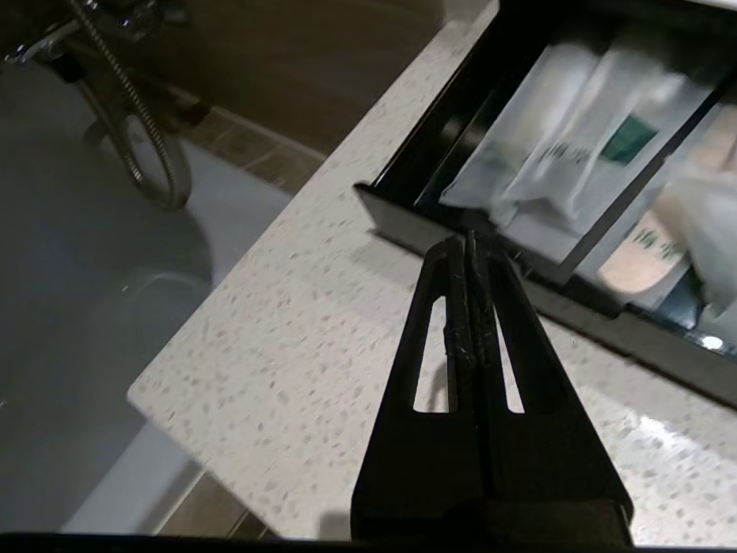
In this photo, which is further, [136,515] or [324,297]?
[136,515]

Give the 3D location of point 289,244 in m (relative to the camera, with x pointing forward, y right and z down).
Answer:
(0.296, -0.044, -0.018)

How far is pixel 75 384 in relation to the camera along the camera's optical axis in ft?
2.256

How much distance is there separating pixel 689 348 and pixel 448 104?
0.521 ft

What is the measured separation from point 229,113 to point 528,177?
64.4 cm

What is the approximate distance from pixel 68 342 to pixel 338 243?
0.585 metres

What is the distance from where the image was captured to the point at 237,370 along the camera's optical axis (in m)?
0.267

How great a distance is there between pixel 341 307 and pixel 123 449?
1.566 ft

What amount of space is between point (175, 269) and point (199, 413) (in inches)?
19.25

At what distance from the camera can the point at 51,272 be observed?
2.571ft

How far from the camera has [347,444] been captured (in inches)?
9.24

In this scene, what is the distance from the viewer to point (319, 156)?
69.3cm

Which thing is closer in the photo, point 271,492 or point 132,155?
point 271,492

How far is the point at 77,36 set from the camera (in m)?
0.649

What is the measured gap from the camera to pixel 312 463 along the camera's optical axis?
0.771ft

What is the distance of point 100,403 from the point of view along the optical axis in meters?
0.663

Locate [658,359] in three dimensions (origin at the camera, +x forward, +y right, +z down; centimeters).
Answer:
(20.0, 11.9, 3.4)

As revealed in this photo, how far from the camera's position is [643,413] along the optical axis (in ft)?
0.678

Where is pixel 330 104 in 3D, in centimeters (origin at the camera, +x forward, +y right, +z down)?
(56.5, -4.0, -18.5)

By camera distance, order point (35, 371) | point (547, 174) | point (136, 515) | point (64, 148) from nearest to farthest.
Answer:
point (547, 174) < point (136, 515) < point (35, 371) < point (64, 148)

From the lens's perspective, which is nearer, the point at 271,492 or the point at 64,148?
the point at 271,492

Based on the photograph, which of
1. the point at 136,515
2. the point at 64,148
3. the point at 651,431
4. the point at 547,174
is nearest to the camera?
the point at 651,431

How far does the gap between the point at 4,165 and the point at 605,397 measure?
101.4cm
